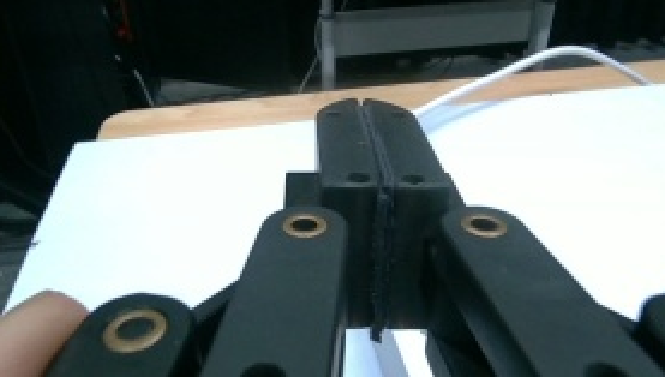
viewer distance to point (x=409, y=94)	52.3 centimeters
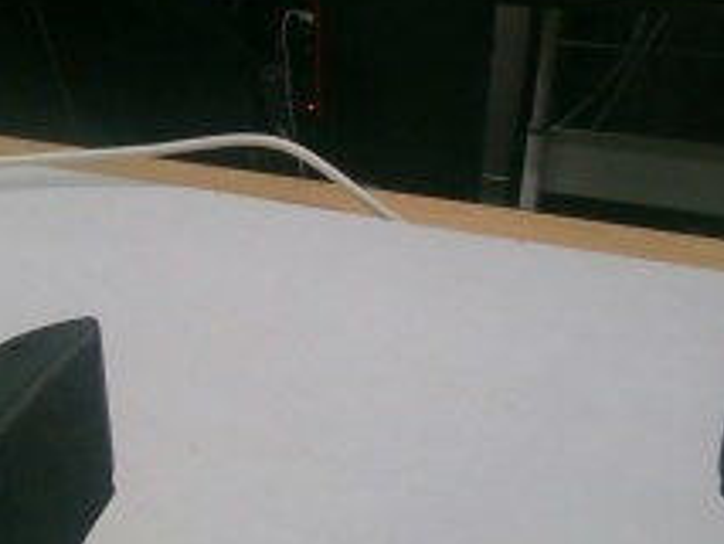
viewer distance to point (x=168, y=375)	29.4 centimeters
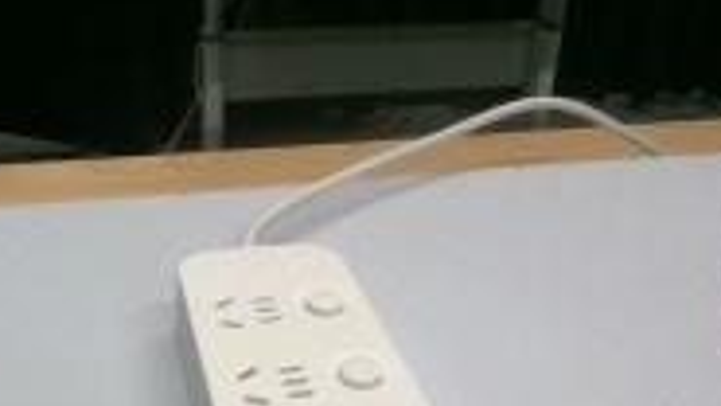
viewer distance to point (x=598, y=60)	252.3 centimeters
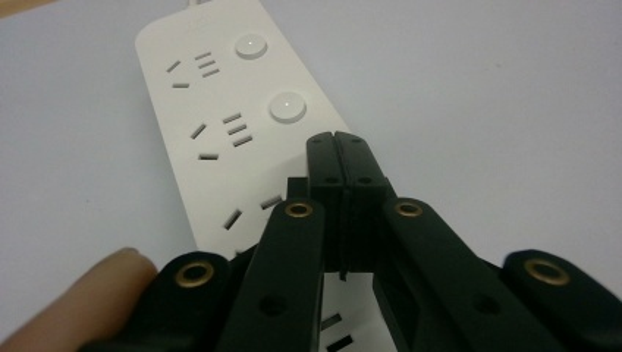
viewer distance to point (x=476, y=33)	19.1 centimeters
